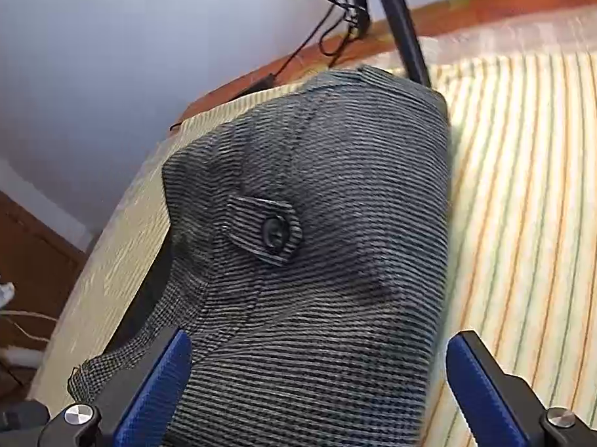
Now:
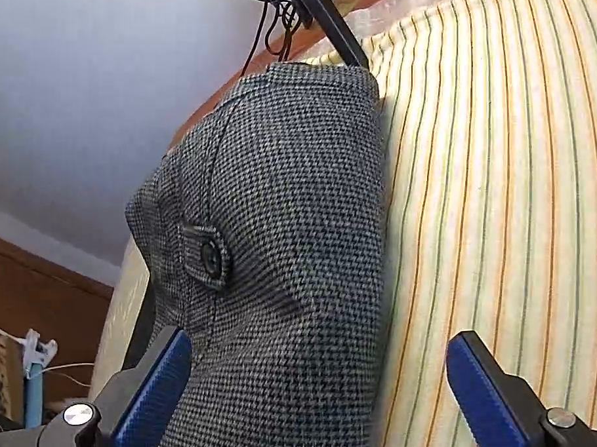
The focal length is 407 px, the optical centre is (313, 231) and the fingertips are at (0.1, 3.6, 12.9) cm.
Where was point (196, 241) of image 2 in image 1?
[257, 213]
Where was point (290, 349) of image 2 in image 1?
[376, 331]
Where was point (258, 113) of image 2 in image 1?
[352, 107]
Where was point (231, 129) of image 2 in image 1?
[322, 114]
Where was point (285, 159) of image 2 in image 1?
[379, 156]
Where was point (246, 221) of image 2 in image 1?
[335, 204]
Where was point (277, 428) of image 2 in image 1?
[352, 406]
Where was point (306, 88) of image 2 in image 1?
[397, 97]
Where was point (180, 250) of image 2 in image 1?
[225, 219]
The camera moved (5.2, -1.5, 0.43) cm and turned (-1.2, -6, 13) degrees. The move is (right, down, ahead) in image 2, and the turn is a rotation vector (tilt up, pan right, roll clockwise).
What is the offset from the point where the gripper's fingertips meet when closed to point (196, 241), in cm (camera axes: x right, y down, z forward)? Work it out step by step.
Same point in image 1: (257, 213)
Lens distortion: small
Corrected for the turn = (257, 213) rotated by (1.2, 6, -13) degrees = (296, 213)
Shift in x = 296 - 196 = 100 px
Pixels from centre = 296 - 313 = -17 px
Depth = (focal length · move right - pixels from centre · move ahead) / shift = (407 · 5.2 - (-17) · 0.43) / 100 = (2116.4 - (-7.31)) / 100 = 2123.71 / 100 = 21.2 cm
Right of the camera ≈ -6.3 cm
Down from the camera ≈ 0.5 cm
From the fingertips = (right, down, depth) - fingertips = (-6.3, 0.5, 21.2) - (0.1, 3.6, 12.9) = (-6.4, -3.1, 8.3) cm
Would the fingertips close on that exact spot? no
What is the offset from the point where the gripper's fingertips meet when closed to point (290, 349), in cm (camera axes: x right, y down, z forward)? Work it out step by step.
Same point in image 1: (376, 331)
Lens distortion: small
Corrected for the turn = (376, 331) rotated by (1.2, 6, -13) degrees = (440, 303)
Shift in x = 440 - 290 = 150 px
Pixels from centre = 440 - 313 = 127 px
Depth = (focal length · move right - pixels from centre · move ahead) / shift = (407 · 5.2 - 127 · 0.43) / 150 = (2116.4 - 54.61) / 150 = 2061.79 / 150 = 13.7 cm
Right of the camera = (x - centre x) · depth / focal length = (290 - 313) · 13.7 / 407 = -0.8 cm
Down from the camera = (y - centre y) · depth / focal length = (349 - 231) · 13.7 / 407 = 4.0 cm
From the fingertips = (right, down, depth) - fingertips = (-0.8, 4.0, 13.7) - (0.1, 3.6, 12.9) = (-0.9, 0.4, 0.8) cm
Would the fingertips close on that exact spot? maybe
